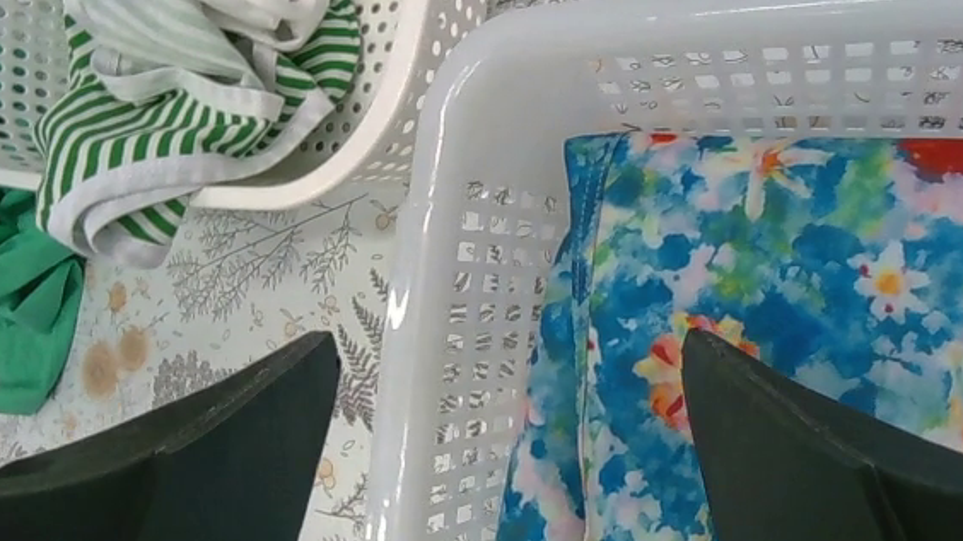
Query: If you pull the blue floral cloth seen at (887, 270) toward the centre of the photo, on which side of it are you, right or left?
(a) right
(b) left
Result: b
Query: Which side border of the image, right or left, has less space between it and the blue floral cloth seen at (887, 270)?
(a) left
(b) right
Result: b
